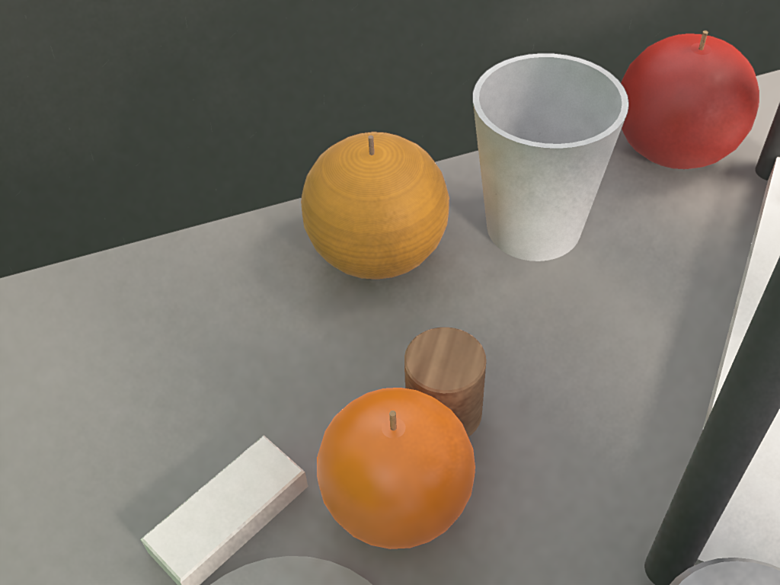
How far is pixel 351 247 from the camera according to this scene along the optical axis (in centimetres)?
42.2

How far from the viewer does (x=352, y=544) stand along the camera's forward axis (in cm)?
36.7

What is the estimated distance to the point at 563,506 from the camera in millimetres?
375

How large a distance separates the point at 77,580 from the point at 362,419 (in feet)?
0.454

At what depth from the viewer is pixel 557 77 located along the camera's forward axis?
0.447 metres

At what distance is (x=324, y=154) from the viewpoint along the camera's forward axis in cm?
43.8

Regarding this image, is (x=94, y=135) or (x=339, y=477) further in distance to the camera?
(x=94, y=135)

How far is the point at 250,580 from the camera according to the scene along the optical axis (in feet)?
1.163

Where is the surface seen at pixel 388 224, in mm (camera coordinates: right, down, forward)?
(-1, -32, 415)

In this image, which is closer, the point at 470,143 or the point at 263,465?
the point at 263,465

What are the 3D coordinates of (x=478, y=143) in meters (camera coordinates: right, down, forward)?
(0.044, -0.073, 0.432)

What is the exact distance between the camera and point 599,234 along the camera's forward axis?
479mm

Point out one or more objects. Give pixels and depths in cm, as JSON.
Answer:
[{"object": "block", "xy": [225, 513], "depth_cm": 36.2}, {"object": "cup", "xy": [539, 176], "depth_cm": 41.2}]

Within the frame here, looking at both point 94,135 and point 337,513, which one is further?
point 94,135

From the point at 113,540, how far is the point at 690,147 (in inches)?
13.73

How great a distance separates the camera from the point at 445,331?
0.385 m

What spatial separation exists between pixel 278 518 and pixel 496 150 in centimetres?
19.5

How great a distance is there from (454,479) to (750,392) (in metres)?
0.124
